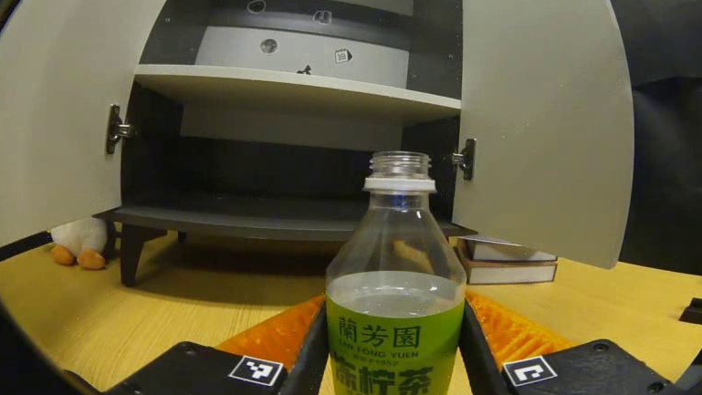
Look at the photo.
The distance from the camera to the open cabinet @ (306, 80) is 0.329 m.
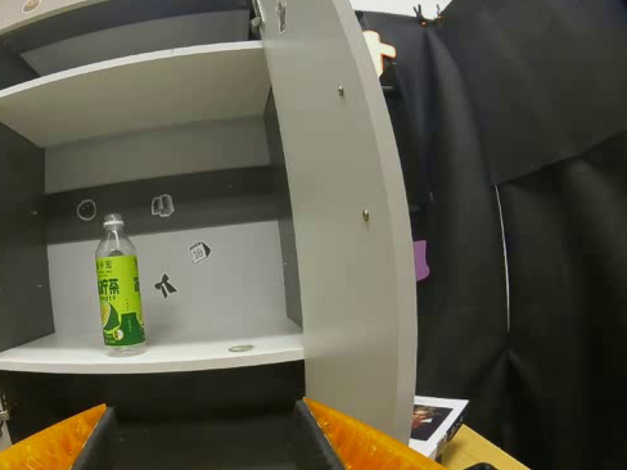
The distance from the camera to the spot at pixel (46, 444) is 0.085 m.
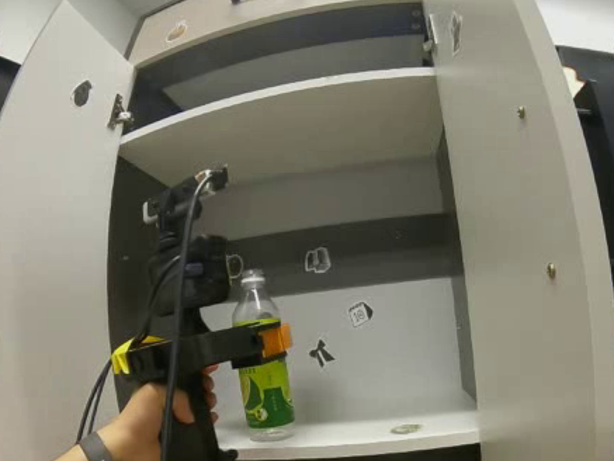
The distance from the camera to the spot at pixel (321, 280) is 0.749 m.
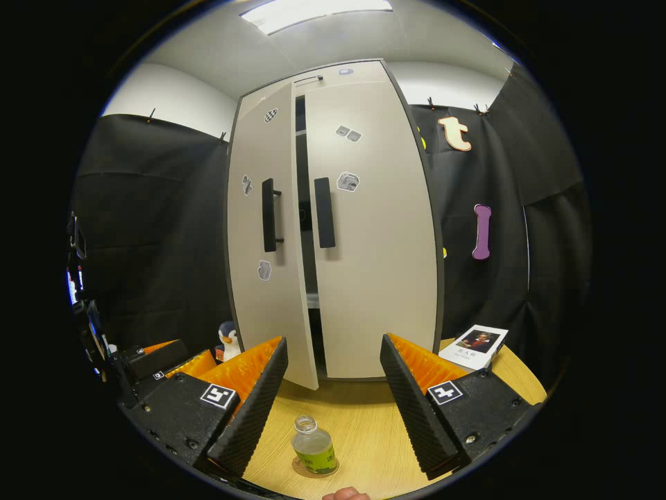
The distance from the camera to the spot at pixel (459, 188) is 0.795 m.
